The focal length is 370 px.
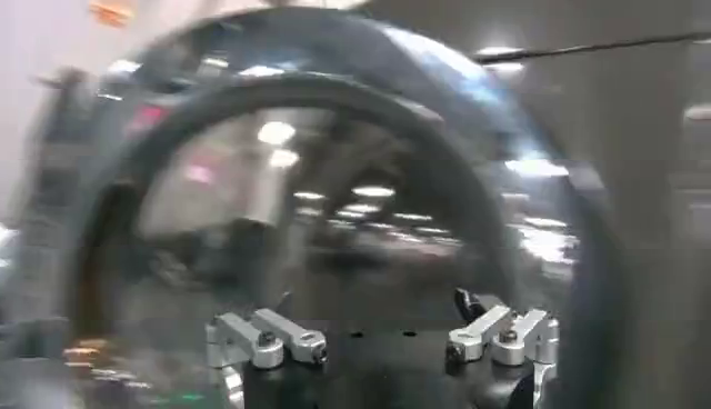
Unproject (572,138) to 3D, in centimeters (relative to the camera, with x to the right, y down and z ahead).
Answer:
(20.7, -7.1, 35.6)

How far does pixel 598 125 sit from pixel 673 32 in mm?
96

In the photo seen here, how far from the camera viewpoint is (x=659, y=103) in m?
0.316

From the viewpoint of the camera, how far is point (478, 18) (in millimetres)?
433

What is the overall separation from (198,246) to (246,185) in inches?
1.98

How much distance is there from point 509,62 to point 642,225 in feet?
0.703

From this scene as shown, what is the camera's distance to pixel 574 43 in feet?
1.220

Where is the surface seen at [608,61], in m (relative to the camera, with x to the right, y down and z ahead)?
(0.239, -0.144, 0.350)

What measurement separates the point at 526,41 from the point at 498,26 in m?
0.040

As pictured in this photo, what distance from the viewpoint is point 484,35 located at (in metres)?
0.427

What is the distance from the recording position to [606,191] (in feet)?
1.082

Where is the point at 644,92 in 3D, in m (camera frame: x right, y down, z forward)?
(0.255, -0.106, 0.325)

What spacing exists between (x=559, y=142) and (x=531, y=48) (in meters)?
0.114

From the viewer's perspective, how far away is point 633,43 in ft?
1.126

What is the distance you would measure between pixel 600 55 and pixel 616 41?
17mm

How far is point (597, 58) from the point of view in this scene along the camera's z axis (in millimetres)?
357

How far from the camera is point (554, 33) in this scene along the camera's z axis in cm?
38.4

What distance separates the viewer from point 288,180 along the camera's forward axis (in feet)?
0.752
